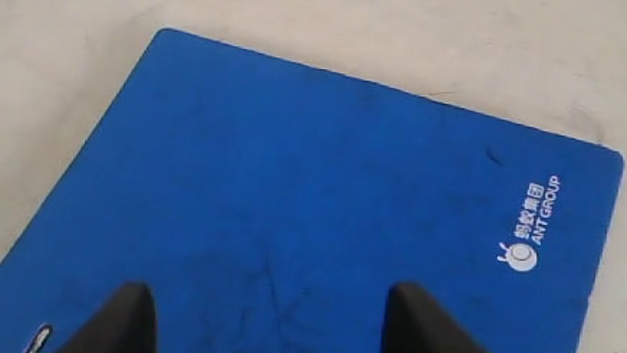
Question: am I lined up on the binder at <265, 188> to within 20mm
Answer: No.

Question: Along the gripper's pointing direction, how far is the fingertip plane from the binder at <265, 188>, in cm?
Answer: 14

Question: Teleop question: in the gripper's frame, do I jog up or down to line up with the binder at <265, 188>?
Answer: down

